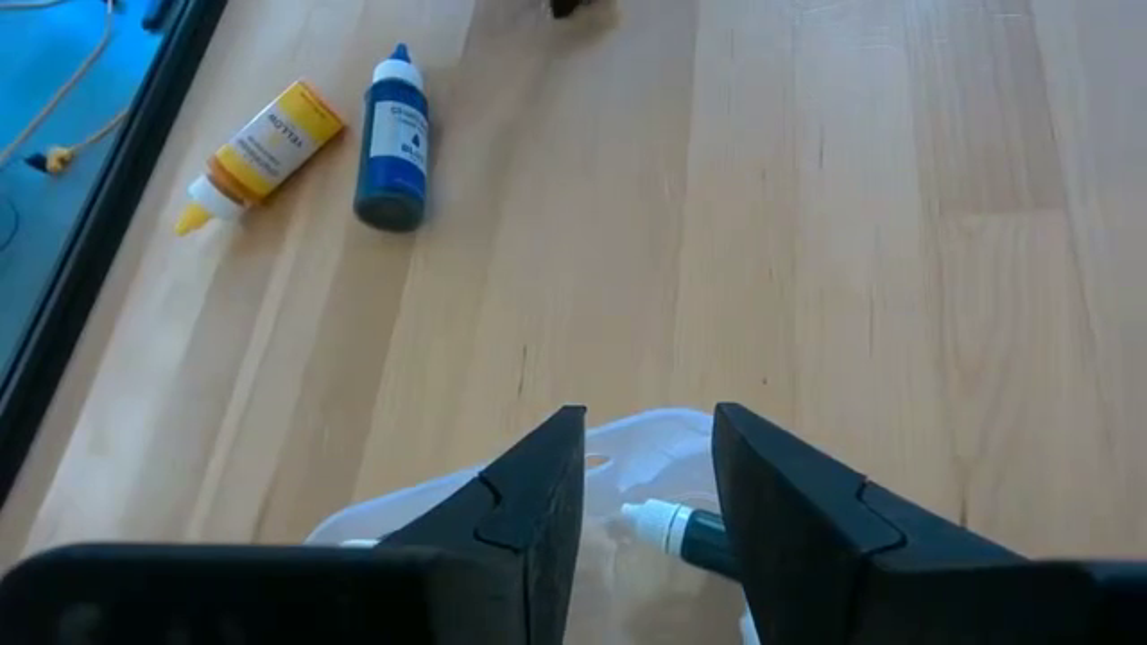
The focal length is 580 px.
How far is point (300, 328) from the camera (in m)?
0.311
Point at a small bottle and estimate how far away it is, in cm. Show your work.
Location: (396, 133)
Endpoints: (364, 133), (428, 140)
Apparent span = √((428 - 364)² + (140 - 133)²) = 64 px
Physical span ≈ 3.2 cm
Distance from the camera = focal length · physical span / apparent span = 580 · 3.2 / 64 = 29.0 cm
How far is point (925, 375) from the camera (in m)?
0.207
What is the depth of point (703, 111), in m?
0.280
